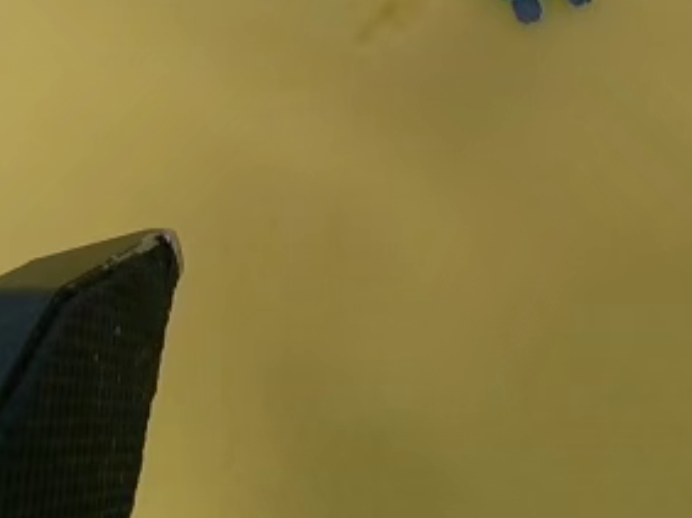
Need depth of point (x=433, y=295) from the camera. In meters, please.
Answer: I'd say 0.150 m.
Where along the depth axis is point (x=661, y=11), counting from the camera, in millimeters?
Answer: 167 mm from the camera.
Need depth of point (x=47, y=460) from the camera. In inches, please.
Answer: 2.8 in, roughly.
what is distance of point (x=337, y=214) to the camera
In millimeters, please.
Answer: That's 162 mm.
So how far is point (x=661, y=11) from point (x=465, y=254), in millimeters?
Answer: Roughly 58 mm.
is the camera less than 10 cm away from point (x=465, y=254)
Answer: No
